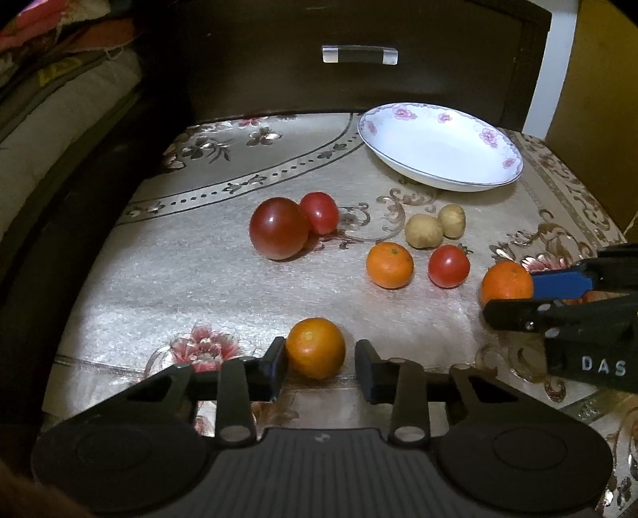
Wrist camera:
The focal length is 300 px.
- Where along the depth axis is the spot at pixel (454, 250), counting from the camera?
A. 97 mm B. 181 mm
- B.
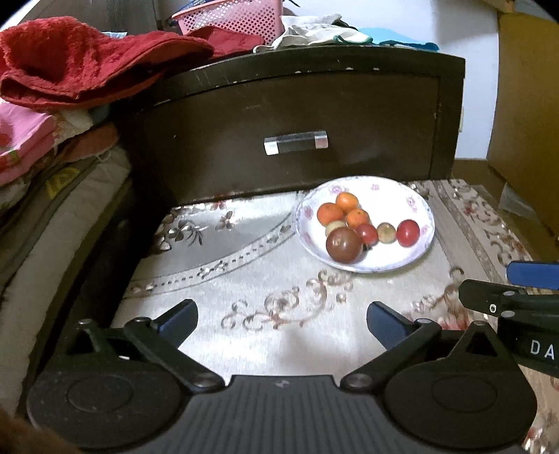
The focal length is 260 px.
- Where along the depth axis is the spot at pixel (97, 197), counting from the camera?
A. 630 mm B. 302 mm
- B.
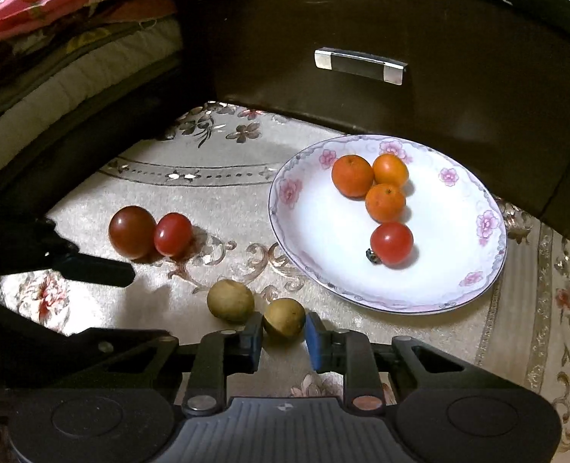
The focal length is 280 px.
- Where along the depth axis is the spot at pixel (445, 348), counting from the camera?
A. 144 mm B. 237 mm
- A.
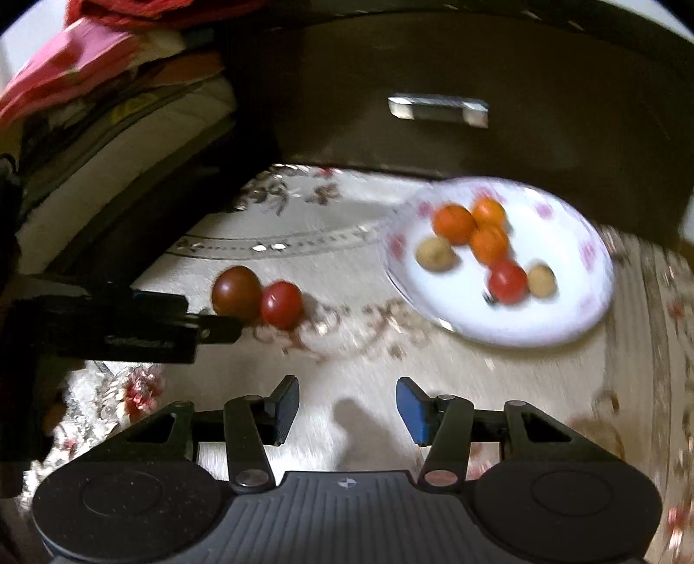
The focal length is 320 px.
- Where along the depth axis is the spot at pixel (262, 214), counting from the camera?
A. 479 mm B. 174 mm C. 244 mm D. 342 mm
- D.
